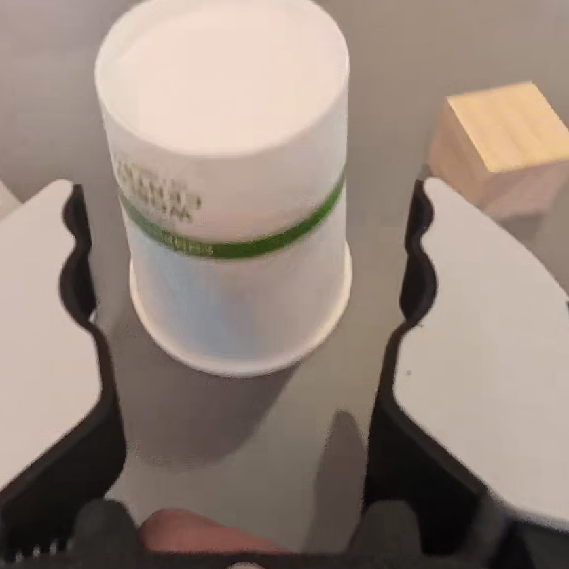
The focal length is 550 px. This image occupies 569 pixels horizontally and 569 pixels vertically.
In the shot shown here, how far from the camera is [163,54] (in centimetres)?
12.8

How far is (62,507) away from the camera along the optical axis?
0.231 ft

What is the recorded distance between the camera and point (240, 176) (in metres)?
0.120

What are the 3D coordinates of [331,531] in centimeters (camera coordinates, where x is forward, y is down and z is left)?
(18.5, 7.6, -1.4)

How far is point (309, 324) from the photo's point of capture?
19.9cm

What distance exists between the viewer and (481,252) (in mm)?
101

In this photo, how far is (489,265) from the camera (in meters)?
0.098

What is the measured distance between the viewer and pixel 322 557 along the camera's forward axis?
56mm

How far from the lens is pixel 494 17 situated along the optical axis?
11.74 inches

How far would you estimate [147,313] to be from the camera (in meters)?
0.206
